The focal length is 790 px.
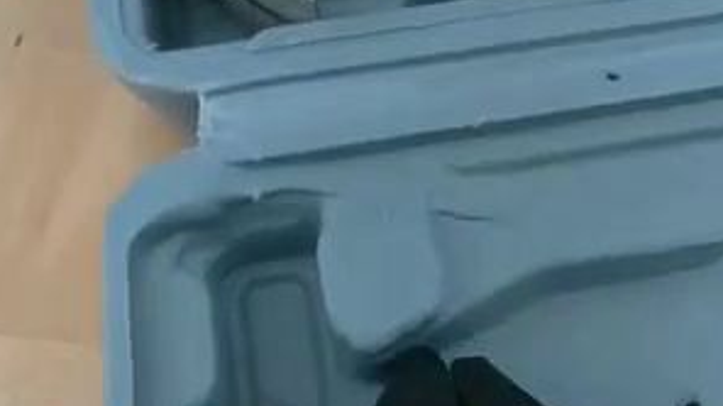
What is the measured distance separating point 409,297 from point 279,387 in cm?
2.5

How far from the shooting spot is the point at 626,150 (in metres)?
0.10

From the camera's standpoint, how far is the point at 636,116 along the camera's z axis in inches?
3.98

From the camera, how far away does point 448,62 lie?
10.4 centimetres

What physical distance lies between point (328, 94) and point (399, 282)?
0.03m

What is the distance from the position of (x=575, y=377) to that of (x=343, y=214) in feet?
0.13

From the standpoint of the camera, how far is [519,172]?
101 mm

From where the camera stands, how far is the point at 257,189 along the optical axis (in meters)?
0.10

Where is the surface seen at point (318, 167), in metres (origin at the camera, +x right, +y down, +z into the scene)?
(-0.005, -0.004, 0.101)

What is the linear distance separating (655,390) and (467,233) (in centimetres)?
3.6

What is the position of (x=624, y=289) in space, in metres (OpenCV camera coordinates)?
(0.037, 0.012, 0.110)

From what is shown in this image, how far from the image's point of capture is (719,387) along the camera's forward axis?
0.11 meters

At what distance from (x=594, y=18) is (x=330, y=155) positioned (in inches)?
1.53

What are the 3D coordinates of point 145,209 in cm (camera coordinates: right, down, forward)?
(-2.7, 0.1, 10.0)

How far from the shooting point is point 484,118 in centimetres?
10.0

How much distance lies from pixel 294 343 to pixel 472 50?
4.6cm

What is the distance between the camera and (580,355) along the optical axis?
0.11m

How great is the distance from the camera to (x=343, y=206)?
0.10m
